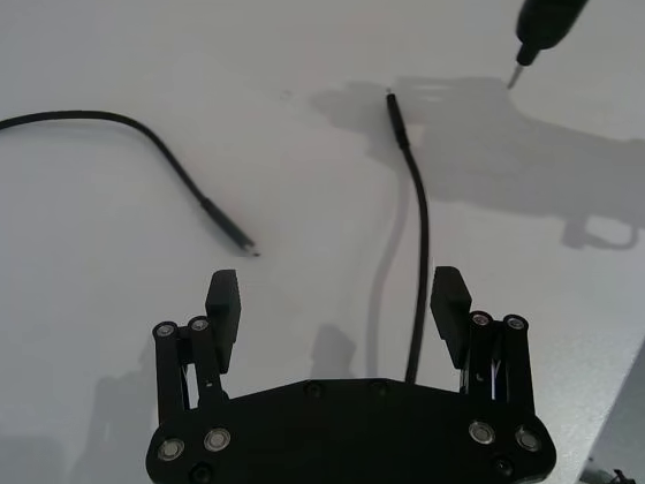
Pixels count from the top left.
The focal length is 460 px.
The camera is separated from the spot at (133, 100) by 0.27 meters.
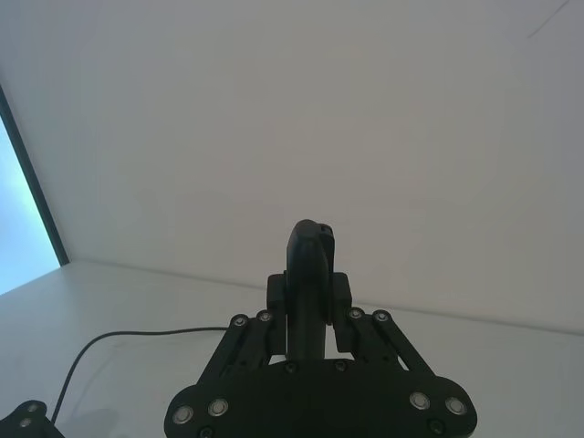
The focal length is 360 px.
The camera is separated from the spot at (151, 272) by 0.73 meters.
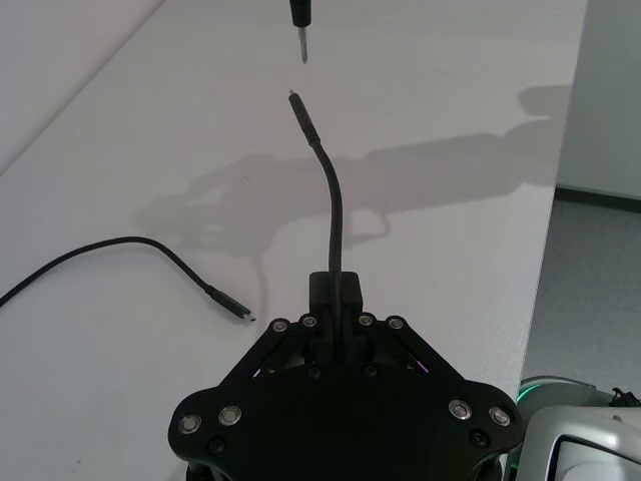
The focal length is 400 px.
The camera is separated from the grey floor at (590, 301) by 1.24 meters.
